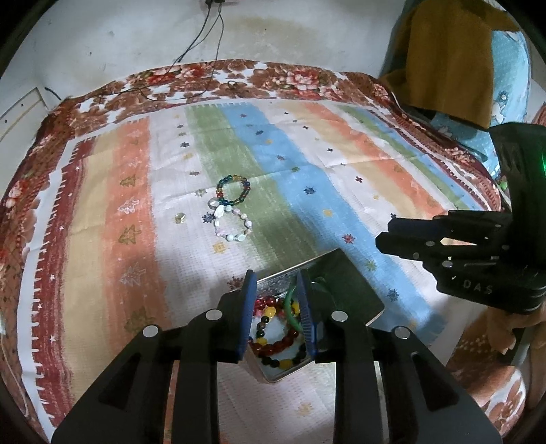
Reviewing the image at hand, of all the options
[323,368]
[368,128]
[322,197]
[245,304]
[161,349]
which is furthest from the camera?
[368,128]

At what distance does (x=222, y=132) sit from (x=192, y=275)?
0.38 meters

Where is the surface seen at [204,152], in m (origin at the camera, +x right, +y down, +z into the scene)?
(-0.155, -0.157, 0.415)

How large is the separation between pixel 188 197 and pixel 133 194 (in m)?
0.11

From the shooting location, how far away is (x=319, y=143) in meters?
0.51

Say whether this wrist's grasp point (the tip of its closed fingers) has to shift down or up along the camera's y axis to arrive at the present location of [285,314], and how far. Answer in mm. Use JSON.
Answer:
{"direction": "down", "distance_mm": 66}

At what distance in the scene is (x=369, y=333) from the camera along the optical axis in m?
0.07

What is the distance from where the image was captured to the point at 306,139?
1.692ft

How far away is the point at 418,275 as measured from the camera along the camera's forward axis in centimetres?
29.5

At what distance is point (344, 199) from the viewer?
39.3cm

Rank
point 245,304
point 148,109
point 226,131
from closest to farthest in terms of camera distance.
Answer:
point 245,304 → point 226,131 → point 148,109

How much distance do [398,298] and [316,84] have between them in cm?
100.8

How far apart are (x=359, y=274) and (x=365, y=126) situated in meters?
0.70

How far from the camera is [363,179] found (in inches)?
17.71

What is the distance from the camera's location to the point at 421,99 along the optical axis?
2.742 ft

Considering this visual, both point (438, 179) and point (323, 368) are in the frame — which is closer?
point (323, 368)

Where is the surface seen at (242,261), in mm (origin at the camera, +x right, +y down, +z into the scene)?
(-45, 48, 276)

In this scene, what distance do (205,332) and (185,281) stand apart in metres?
0.20

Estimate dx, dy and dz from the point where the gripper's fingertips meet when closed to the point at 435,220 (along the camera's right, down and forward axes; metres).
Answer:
(0.138, -0.039, 0.013)

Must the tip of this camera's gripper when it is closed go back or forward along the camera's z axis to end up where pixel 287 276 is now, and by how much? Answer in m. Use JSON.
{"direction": "forward", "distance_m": 0.084}

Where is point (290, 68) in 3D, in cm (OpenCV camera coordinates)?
(7.1, -78.5, 83.4)

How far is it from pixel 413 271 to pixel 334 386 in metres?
0.23

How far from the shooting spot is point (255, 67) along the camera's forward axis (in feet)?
2.58

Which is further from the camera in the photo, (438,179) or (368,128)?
(368,128)

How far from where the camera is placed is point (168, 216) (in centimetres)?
29.9

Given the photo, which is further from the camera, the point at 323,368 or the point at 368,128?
the point at 368,128

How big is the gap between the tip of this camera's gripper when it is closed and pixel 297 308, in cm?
12.2
